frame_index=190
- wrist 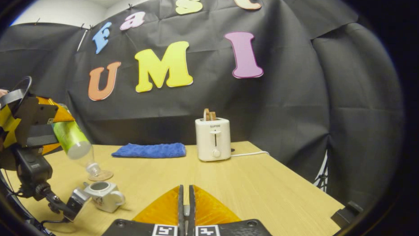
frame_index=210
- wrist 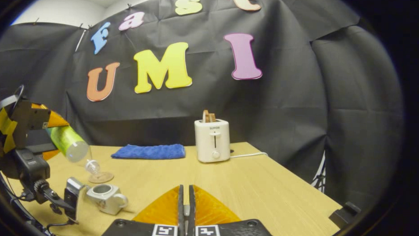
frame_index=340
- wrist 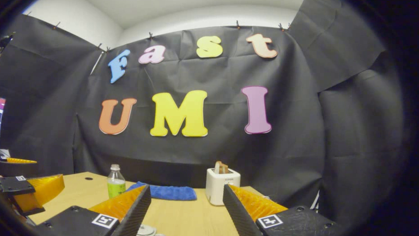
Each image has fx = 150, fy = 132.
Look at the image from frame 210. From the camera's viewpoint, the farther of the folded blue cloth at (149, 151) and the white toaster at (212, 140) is the folded blue cloth.
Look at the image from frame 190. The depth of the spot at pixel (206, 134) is 20 inches.
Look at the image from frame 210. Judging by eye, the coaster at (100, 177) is 13 inches from the camera.
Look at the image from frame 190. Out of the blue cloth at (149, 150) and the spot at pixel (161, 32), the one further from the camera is the spot at pixel (161, 32).
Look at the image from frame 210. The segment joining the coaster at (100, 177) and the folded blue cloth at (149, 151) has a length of 12 inches.
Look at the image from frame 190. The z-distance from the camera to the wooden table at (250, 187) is 12 inches.
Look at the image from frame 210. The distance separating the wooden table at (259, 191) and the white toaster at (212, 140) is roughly 11 inches.
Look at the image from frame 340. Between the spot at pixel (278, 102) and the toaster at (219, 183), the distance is 24 inches.
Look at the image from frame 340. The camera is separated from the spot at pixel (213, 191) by 21 inches.
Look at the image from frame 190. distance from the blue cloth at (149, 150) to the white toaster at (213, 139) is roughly 13 inches
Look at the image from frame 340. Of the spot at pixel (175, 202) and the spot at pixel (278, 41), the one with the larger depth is the spot at pixel (278, 41).
